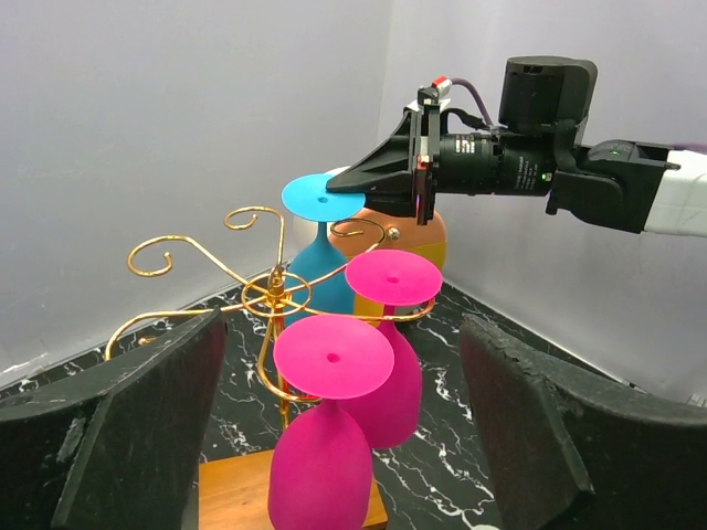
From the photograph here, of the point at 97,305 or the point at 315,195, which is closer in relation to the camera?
the point at 315,195

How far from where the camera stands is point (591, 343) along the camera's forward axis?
76.8 cm

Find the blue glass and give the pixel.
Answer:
(318, 201)

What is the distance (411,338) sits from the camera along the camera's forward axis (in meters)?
0.78

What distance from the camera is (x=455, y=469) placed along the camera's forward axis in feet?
1.88

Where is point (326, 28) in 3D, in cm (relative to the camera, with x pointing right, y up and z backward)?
(-3.5, 44.0, -78.7)

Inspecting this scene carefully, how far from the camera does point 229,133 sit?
0.76 m

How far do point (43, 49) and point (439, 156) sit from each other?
519 mm

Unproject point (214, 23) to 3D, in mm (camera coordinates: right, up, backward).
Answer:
(-202, 377, -661)

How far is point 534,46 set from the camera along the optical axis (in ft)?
2.16

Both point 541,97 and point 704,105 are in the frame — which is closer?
point 541,97

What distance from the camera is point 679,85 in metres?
0.55

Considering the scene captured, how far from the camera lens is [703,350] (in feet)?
2.11

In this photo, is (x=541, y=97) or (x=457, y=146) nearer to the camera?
(x=541, y=97)

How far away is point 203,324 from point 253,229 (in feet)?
2.54

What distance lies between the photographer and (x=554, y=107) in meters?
0.35

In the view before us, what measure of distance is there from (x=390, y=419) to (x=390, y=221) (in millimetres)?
345

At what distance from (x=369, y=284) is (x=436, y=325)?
0.51 metres
